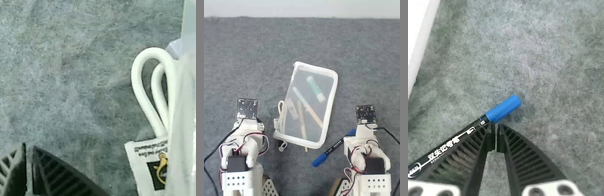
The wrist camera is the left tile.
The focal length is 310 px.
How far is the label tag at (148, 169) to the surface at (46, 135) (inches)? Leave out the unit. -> 2.0
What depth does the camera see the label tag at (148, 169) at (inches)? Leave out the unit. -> 5.7
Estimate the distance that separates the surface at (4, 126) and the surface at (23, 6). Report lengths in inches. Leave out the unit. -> 2.8
